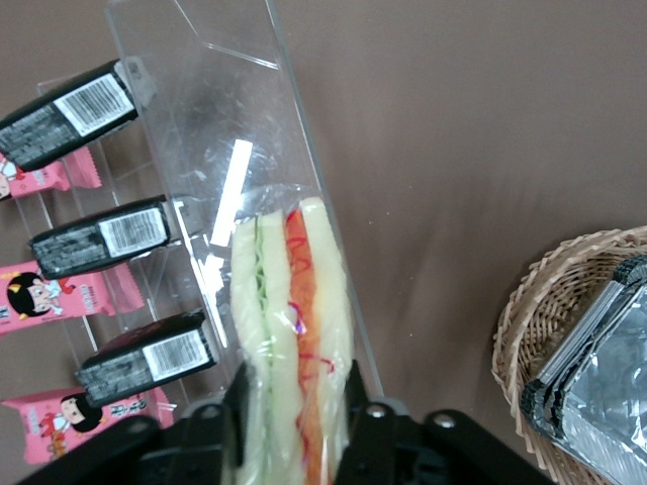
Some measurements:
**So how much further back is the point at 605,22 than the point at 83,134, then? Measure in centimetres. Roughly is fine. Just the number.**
12

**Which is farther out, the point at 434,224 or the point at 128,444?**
point at 434,224

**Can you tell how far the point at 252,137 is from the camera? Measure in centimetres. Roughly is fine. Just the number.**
20

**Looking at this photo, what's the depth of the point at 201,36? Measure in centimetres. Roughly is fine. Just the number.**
19

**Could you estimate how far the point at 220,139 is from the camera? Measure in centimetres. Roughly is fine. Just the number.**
19

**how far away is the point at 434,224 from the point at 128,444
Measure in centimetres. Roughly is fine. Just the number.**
29

